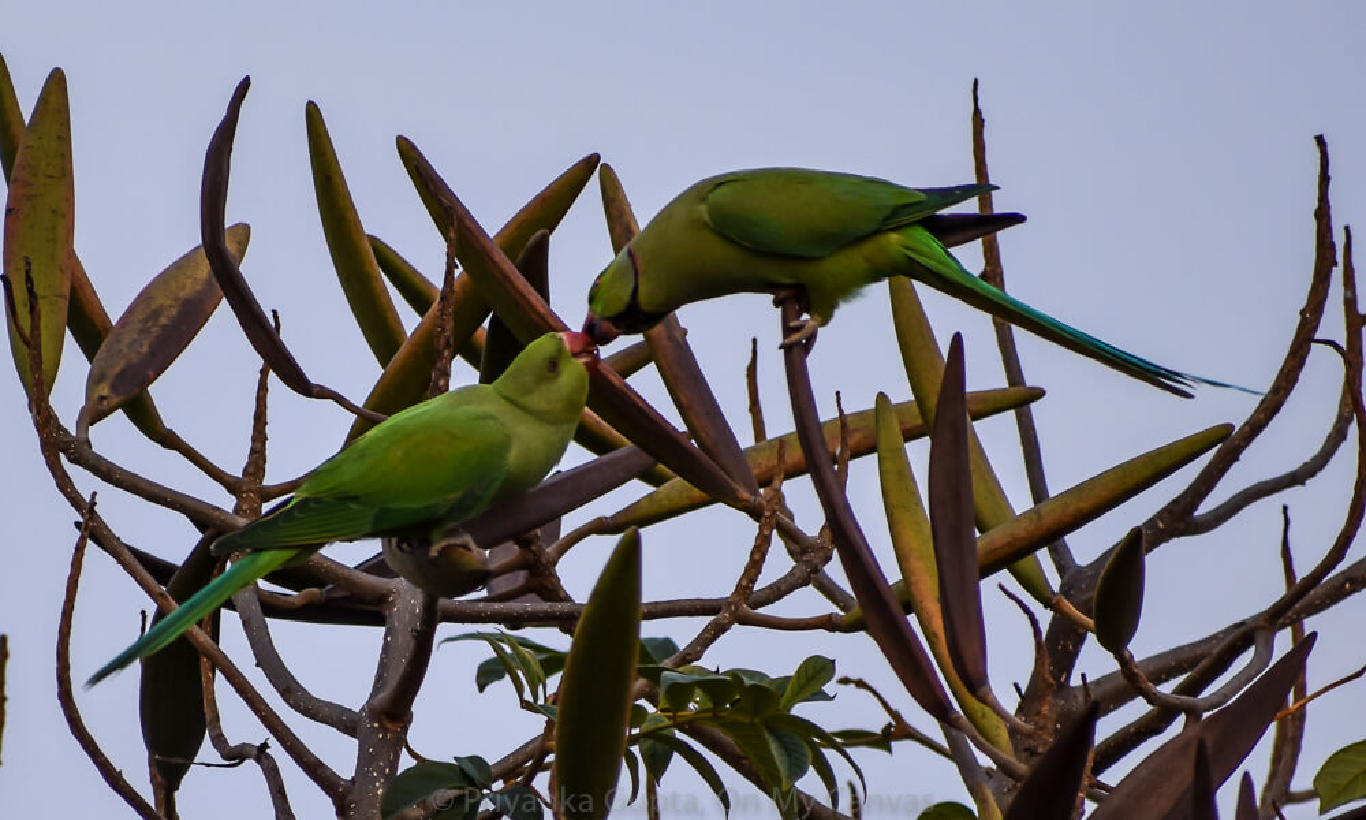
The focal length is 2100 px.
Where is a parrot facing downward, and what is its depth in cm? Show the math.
Pixel: (818, 256)
Edge pixels: (633, 239), (1217, 381)
Apparent size = √((1217 − 633)² + (381 − 239)²) = 601 px
Actual size ≈ 33.0 cm
Distance = focal length × actual size / apparent size = 2100 × 33.0 / 601 = 115.3 cm
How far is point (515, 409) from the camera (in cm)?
97.6
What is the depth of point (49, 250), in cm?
107.1
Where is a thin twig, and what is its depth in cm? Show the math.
Pixel: (1006, 336)
Edge pixels: (973, 82), (1059, 574)
Apparent size = √((1059 − 973)² + (574 − 82)²) = 499 px
Actual size ≈ 27.9 cm
Distance = focal length × actual size / apparent size = 2100 × 27.9 / 499 = 117.4 cm
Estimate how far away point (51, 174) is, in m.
1.08
